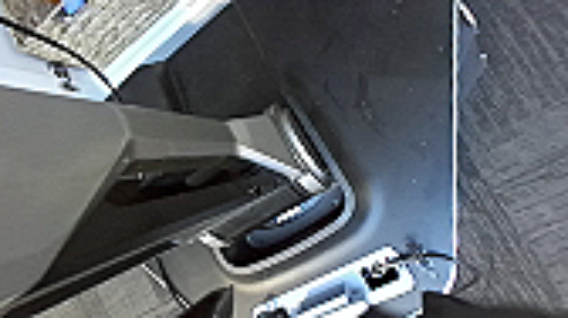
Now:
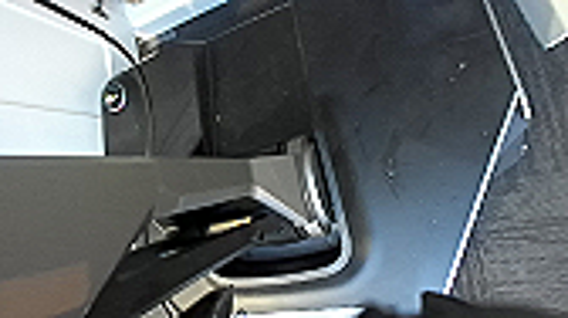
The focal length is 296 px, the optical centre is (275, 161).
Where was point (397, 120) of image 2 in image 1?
[358, 64]
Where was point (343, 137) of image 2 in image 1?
[314, 97]
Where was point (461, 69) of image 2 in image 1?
[400, 0]
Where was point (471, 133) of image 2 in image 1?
[428, 52]
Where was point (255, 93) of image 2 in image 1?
[223, 89]
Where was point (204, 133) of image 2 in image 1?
hidden
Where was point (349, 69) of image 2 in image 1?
[301, 35]
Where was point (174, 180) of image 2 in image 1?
[146, 124]
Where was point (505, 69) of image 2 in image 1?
out of view
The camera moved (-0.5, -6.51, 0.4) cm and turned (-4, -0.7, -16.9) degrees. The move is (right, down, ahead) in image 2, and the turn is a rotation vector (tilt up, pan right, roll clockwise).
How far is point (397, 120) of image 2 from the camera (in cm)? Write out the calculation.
Match in image 1: (358, 64)
Lens distortion: small
Corrected for the turn = (358, 64) rotated by (4, 0.7, 16.9) degrees = (392, 70)
Shift in y = 70 − 120 = -50 px
Pixels from centre = 70 − 161 = -91 px
Depth = (focal length × move down − pixels from centre × move ahead) / shift = (296 × (-6.51) − (-91) × 0.4) / (-50) = (-1926.96 − (-36.4)) / (-50) = -1890.56 / (-50) = 37.8 cm
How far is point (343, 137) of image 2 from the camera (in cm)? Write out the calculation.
Match in image 1: (314, 97)
Lens distortion: small
Corrected for the turn = (314, 97) rotated by (4, 0.7, 16.9) degrees = (339, 90)
Shift in y = 90 − 137 = -47 px
Pixels from centre = 90 − 161 = -71 px
Depth = (focal length × move down − pixels from centre × move ahead) / shift = (296 × (-6.51) − (-71) × 0.4) / (-47) = (-1926.96 − (-28.4)) / (-47) = -1898.56 / (-47) = 40.4 cm
